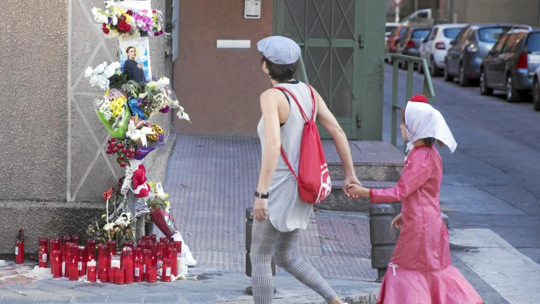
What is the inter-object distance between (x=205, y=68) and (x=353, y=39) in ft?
6.12

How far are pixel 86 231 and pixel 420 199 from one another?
3460mm

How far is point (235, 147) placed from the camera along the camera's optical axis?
1970 centimetres

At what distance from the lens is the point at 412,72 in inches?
775

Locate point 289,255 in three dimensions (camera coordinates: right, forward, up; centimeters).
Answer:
(11, 968, -60)

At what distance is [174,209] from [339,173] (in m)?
3.24

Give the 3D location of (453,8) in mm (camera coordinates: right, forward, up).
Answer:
(8703, 79445, 6795)

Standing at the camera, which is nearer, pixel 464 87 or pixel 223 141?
pixel 223 141

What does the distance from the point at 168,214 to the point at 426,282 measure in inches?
137

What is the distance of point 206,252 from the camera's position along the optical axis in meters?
13.3

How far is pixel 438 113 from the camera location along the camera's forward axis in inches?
375

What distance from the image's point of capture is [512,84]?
3739 centimetres

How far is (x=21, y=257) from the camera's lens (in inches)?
484

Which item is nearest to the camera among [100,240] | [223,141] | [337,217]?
[100,240]

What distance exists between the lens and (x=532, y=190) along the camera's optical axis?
20803 mm

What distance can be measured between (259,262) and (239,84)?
11.2 metres

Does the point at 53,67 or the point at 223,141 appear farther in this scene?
the point at 223,141

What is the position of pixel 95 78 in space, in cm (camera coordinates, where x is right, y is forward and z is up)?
(-115, 1107, 49)

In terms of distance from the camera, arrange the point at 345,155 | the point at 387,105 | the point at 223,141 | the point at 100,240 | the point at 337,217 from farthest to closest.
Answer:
the point at 387,105 → the point at 223,141 → the point at 337,217 → the point at 100,240 → the point at 345,155

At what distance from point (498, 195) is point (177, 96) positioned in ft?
13.5

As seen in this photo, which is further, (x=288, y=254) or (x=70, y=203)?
(x=70, y=203)

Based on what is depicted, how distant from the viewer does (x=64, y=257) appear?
1153 cm

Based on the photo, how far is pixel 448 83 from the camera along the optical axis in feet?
158
